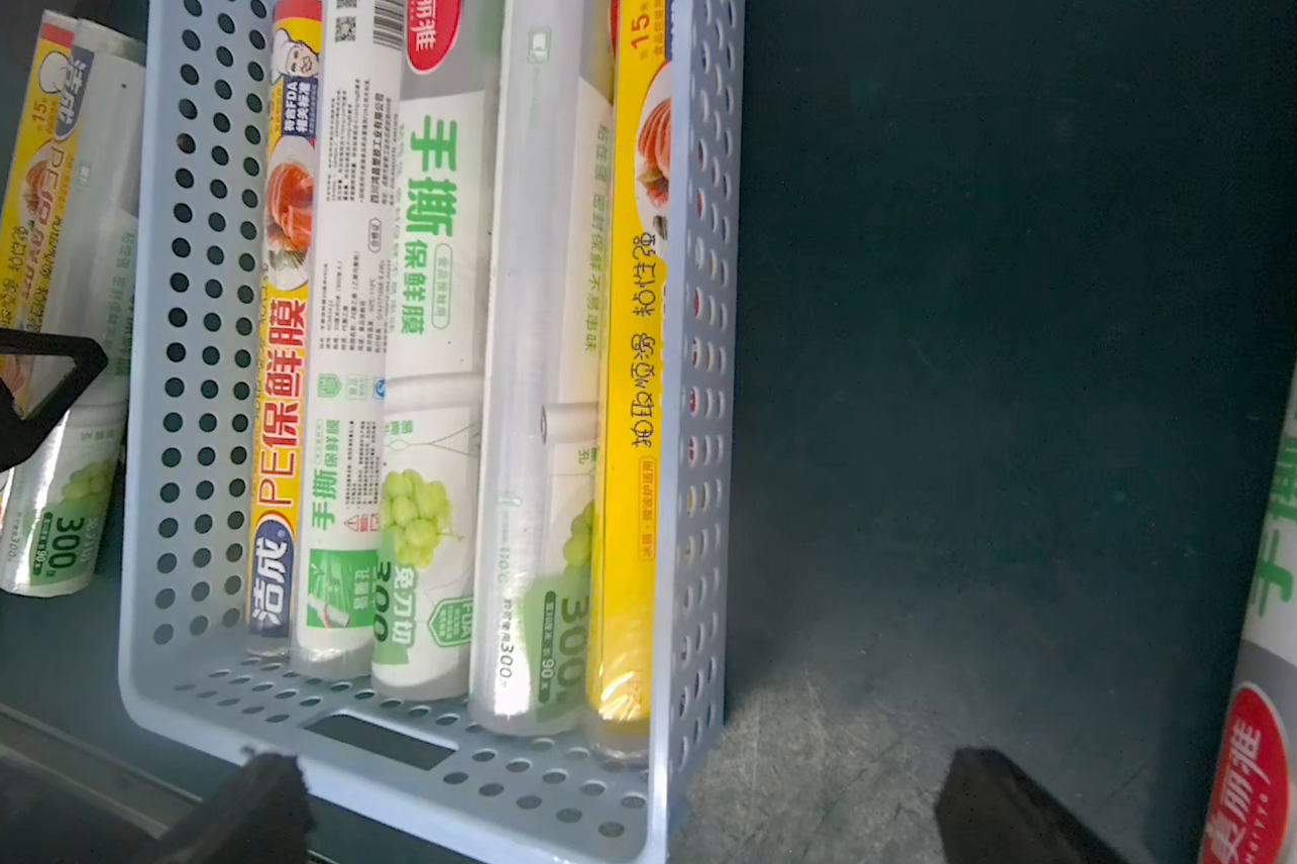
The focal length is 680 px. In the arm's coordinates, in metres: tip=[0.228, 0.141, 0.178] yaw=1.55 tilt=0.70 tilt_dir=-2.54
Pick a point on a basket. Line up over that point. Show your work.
Basket: at (566, 817)
Going straight down, the gripper lands at: (811, 606)
Error right in the picture ~ -0.063 m
Error up in the picture ~ -0.054 m
Picture right, in the arm's axes = (cos(yaw), sin(yaw)) = (cos(1.55), sin(1.55)) = (0.021, 1.000)
Picture up, in the arm's axes = (-sin(yaw), cos(yaw)) = (-1.000, 0.021)
Move = error right * picture right + error up * picture up = -0.063 * (0.021, 1.000) + (-0.054) * (-1.000, 0.021) = (0.053, -0.064) m
Target = tip + move = (0.228, 0.141) + (0.053, -0.064) = (0.281, 0.077) m
Distance to move = sqrt(0.053**2 + (-0.064)**2) = 0.083 m
Lined up before the move (within 0.02 m)? 0.083 >= 0.02, so no
